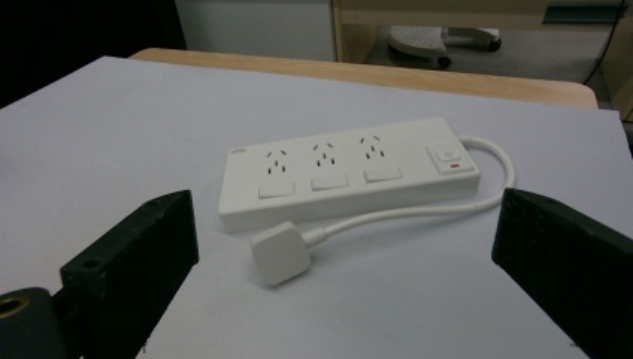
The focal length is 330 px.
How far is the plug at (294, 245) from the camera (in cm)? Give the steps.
Physical size ≈ 5.2 cm
Edges: (256, 265), (324, 231)
Size in the image = √((324 - 256)² + (265 - 231)²) = 76 px
Distance = focal length · physical size / size in the image = 330 · 5.2 / 76 = 22.6 cm
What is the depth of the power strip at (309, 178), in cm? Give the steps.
Physical size ≈ 20.8 cm
Edges: (221, 192), (468, 154)
Size in the image = √((468 - 221)² + (192 - 154)²) = 250 px
Distance = focal length · physical size / size in the image = 330 · 20.8 / 250 = 27.5 cm
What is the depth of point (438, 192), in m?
0.261
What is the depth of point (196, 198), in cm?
30.9
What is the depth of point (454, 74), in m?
0.460
